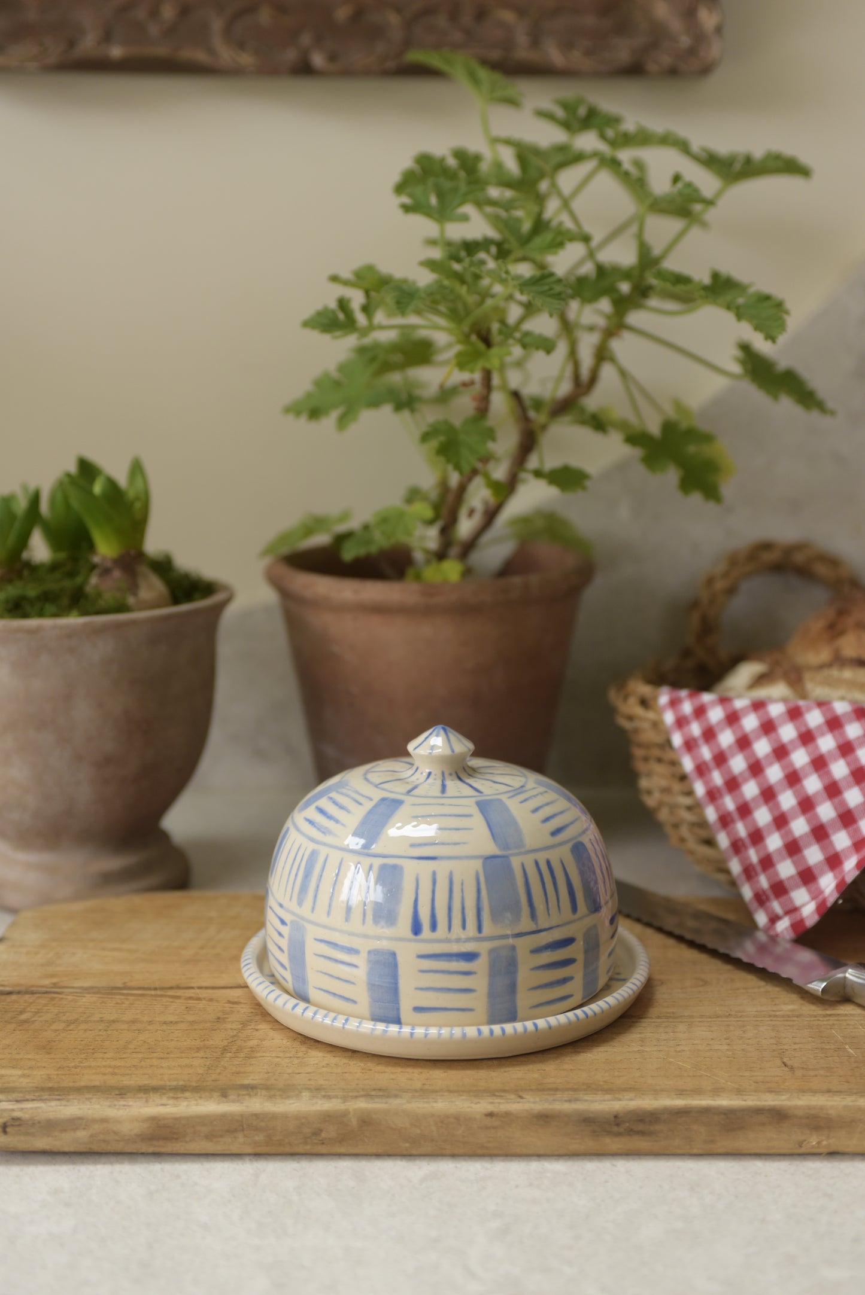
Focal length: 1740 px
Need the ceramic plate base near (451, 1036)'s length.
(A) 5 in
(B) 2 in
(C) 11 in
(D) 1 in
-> (A) 5 in
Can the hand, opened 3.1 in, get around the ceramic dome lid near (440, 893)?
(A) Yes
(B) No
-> (B) No
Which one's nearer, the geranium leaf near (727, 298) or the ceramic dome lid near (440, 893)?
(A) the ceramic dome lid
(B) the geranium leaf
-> (A) the ceramic dome lid
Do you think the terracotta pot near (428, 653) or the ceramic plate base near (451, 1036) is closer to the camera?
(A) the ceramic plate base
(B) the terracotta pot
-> (A) the ceramic plate base
